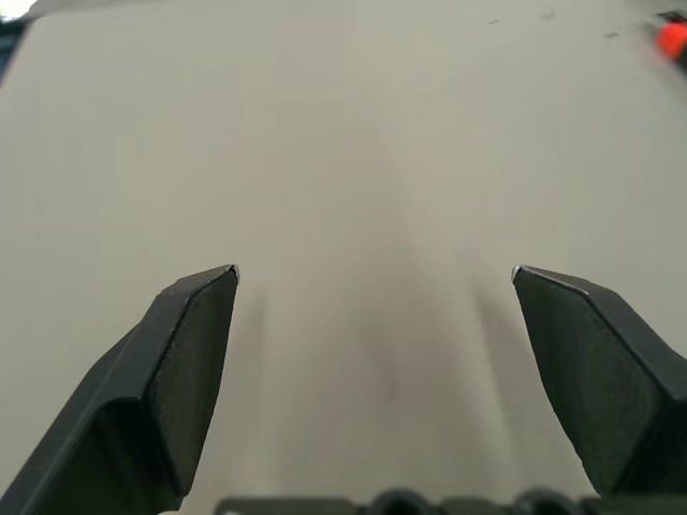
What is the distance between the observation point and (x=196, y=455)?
0.07 meters

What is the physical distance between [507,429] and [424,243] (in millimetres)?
63

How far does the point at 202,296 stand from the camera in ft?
0.26

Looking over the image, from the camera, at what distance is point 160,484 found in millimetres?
65

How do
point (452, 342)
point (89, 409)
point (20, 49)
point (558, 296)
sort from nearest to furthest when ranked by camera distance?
point (89, 409), point (558, 296), point (452, 342), point (20, 49)

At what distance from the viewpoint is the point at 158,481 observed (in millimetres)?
65

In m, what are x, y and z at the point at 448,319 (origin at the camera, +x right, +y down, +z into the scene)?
(0.032, 0.018, 0.128)

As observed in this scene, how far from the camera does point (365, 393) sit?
11.5 cm

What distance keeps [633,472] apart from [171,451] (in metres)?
0.07

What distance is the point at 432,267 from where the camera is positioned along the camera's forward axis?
139mm

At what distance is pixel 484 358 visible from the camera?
0.12 meters

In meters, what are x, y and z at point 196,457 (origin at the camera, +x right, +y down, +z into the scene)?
(-0.025, 0.034, 0.073)

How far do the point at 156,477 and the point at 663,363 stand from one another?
0.08 metres

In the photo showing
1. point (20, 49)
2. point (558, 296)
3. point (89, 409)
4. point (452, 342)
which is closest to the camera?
point (89, 409)

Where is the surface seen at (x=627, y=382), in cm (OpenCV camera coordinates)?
(4.3, 1.9, 6.3)

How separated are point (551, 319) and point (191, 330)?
69mm

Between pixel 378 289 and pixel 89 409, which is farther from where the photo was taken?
pixel 378 289

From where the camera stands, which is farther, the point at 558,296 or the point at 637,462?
the point at 558,296

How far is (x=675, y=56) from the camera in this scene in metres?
0.20

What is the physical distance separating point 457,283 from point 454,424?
1.73 inches

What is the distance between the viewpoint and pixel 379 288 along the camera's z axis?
135 mm

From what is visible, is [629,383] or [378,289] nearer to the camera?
[629,383]
